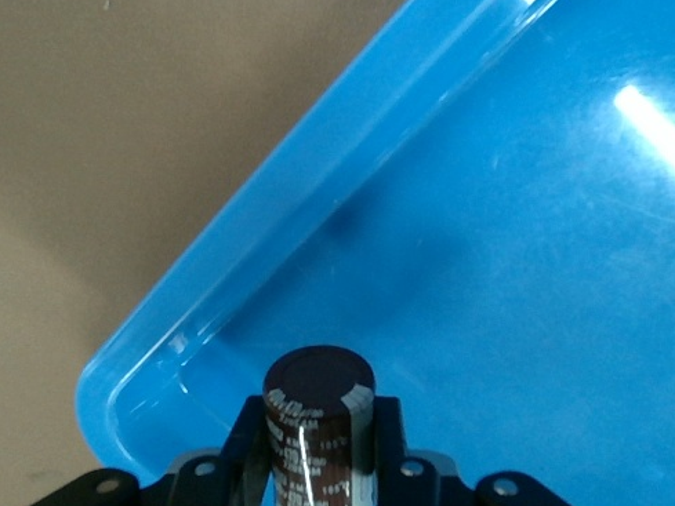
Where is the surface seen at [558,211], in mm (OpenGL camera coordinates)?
(63, 12, -150)

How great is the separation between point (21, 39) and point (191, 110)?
5.7 cm

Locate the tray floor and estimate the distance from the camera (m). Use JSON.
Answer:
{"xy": [530, 254], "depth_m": 0.157}

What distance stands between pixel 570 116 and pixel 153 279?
0.14m

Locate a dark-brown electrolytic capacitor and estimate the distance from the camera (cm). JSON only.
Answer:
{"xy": [316, 437], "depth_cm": 13.3}

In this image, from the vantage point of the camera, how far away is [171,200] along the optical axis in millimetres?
177

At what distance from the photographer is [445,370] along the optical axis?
0.589 feet

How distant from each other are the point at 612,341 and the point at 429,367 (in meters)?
0.06

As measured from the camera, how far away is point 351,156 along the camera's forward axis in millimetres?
129

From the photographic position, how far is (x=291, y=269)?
0.572 feet

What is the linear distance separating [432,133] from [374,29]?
0.03 metres

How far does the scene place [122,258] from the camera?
0.625 feet

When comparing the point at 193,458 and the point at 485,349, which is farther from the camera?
the point at 485,349

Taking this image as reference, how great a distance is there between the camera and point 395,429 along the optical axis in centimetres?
14.0

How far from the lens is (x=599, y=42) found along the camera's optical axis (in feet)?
0.43

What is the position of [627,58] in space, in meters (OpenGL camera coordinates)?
(0.073, 0.049, -0.131)

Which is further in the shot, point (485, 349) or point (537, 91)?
point (485, 349)

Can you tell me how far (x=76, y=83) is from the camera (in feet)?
0.55

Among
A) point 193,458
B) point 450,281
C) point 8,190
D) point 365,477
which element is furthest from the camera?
point 8,190
